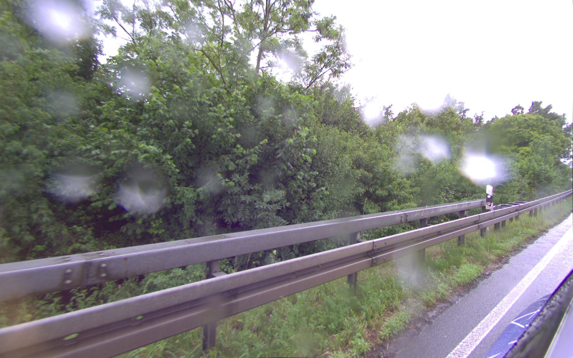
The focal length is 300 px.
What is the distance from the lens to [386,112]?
1380cm

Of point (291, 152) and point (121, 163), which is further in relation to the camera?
point (291, 152)

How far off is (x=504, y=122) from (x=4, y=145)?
42.6 m

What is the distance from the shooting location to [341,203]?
6.18 m

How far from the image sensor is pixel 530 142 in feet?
113

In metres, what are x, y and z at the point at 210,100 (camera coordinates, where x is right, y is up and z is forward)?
(-1.20, 1.19, 4.90)

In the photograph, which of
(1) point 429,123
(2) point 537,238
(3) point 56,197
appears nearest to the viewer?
(3) point 56,197

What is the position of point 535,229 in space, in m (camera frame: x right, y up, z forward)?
(6.73, -1.38, 7.89)

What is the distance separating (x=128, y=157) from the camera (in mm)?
3958

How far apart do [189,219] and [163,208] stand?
85cm

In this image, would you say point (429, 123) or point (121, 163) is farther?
point (429, 123)

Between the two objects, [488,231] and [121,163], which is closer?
[121,163]

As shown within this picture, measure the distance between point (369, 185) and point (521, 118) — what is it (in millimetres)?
37202

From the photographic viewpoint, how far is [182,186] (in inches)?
201

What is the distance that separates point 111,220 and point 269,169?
252 cm

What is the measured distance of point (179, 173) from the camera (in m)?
4.69

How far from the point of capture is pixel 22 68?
3.77m

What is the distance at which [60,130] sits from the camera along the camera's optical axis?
14.3ft

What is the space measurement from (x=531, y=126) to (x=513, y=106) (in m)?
7.86

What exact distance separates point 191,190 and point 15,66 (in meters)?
2.60

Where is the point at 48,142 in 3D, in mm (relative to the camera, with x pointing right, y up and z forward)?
(-2981, 402, 3777)

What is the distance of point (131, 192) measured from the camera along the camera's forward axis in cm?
406

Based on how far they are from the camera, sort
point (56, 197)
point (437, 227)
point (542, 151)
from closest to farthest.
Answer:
point (56, 197) < point (437, 227) < point (542, 151)
